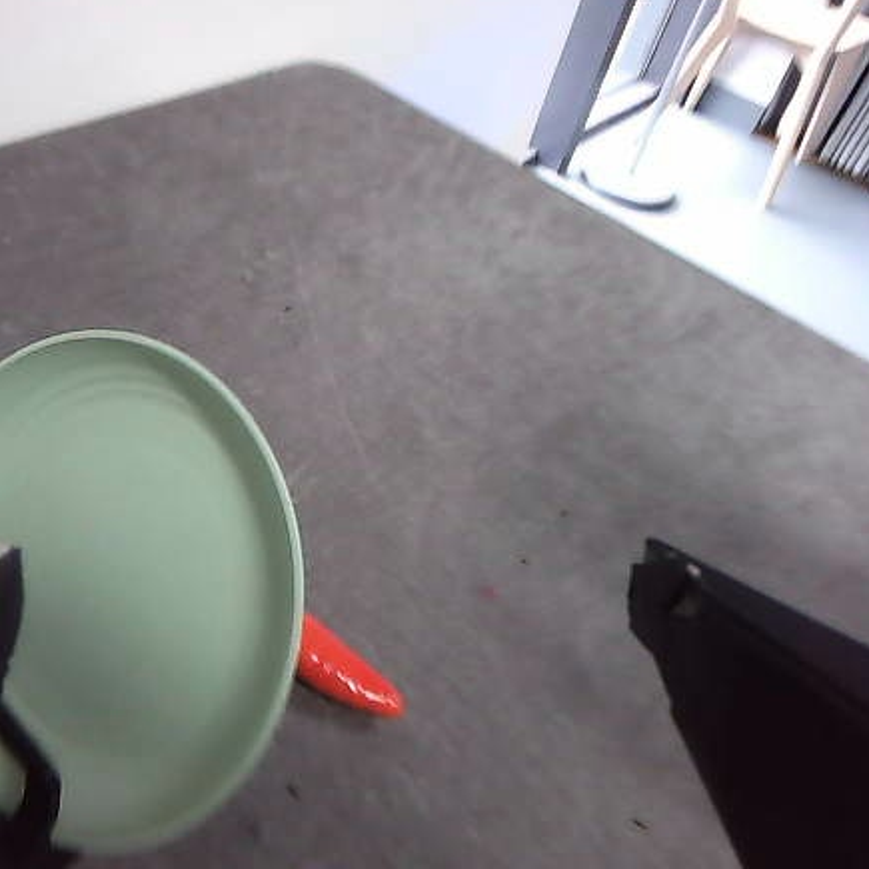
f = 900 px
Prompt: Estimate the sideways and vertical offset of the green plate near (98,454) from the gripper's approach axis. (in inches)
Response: Left 4.0 inches, down 3.6 inches

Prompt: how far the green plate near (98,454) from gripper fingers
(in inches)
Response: Roughly 11.0 inches

